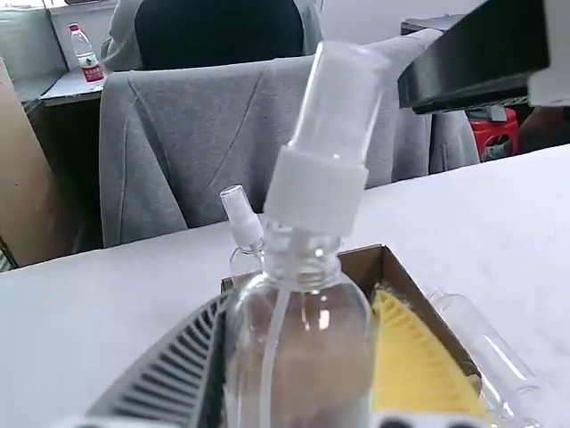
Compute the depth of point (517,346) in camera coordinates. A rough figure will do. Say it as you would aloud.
Three hundred nineteen millimetres

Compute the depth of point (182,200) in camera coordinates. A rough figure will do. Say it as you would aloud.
Six hundred sixteen millimetres

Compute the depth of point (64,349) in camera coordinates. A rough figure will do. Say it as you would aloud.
Three hundred ninety-seven millimetres

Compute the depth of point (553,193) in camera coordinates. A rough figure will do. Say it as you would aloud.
Four hundred eighty-three millimetres

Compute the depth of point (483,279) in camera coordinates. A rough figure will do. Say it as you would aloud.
Three hundred eighty-three millimetres

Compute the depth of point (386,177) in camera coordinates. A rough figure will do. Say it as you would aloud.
Six hundred twenty-eight millimetres

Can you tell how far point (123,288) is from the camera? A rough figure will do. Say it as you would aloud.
Four hundred sixty-four millimetres

